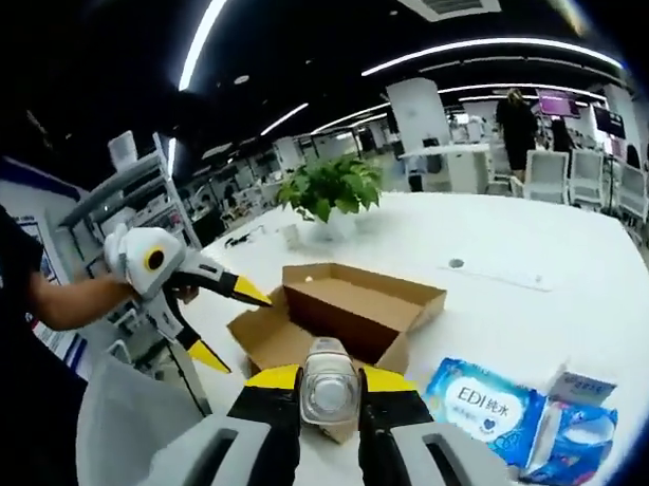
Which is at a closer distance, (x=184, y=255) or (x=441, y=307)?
(x=184, y=255)

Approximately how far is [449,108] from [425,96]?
0.81 m

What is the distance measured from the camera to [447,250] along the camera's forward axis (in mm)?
536

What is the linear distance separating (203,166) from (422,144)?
585.2cm

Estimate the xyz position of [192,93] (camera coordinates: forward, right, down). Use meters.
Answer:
(2.585, -2.145, -2.510)

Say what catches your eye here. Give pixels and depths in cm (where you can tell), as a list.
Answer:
- soft pack [485,410]: 15.0 cm
- open box [346,309]: 33.4 cm
- white tabletop [531,256]

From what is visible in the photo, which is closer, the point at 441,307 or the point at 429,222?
the point at 441,307

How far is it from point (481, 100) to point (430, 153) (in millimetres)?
3510

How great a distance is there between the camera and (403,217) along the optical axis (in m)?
0.84

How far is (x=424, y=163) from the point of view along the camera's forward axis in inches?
161.86

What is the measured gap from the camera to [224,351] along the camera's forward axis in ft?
1.46

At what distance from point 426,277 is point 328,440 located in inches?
15.48

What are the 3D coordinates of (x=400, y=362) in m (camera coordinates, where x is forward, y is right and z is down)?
(0.256, 0.101, 0.159)

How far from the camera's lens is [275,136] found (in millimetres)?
5858

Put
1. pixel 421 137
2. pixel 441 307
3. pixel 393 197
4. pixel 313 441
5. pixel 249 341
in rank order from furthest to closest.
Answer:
pixel 421 137 → pixel 393 197 → pixel 249 341 → pixel 441 307 → pixel 313 441

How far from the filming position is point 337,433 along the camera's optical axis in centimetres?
18.8

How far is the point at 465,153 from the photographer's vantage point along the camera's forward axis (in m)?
2.39

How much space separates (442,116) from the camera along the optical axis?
4212mm
